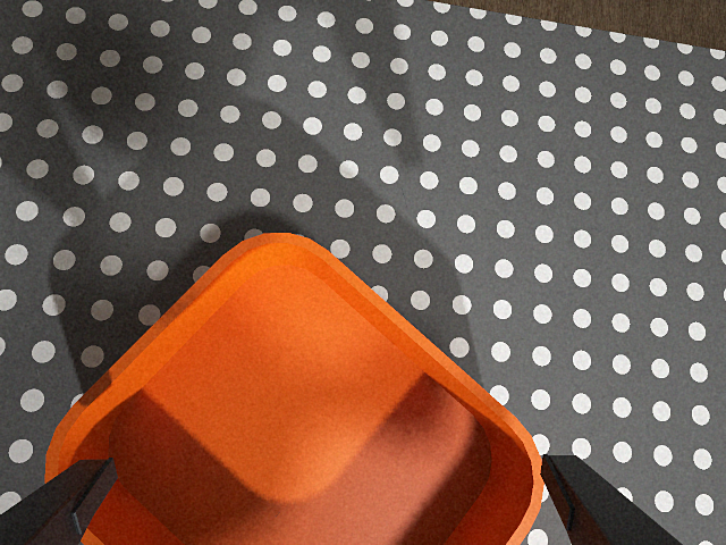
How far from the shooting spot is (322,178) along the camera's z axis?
0.186 meters

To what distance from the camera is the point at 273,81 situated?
0.627 ft

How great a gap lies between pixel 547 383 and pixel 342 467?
0.268ft

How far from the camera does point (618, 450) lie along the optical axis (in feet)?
0.585

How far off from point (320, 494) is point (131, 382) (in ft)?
0.234

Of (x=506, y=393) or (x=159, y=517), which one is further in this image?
(x=506, y=393)

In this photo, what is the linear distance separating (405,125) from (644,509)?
0.170m

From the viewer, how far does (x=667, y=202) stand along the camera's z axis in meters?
0.200

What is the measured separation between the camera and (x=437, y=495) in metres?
0.165

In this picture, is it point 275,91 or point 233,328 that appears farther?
point 275,91

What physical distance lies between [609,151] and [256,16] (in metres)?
0.156

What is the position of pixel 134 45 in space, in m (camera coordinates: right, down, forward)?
(-0.089, -0.088, 0.187)

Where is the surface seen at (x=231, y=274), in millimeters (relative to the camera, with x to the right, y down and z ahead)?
(-41, 1, 151)

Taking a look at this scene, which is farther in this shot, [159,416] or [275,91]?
[275,91]

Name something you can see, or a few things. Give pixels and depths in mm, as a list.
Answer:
- tray [297,420]: 165 mm

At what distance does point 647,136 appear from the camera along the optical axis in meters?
0.205

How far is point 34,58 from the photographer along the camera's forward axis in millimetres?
182

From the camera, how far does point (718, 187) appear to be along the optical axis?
0.204 metres
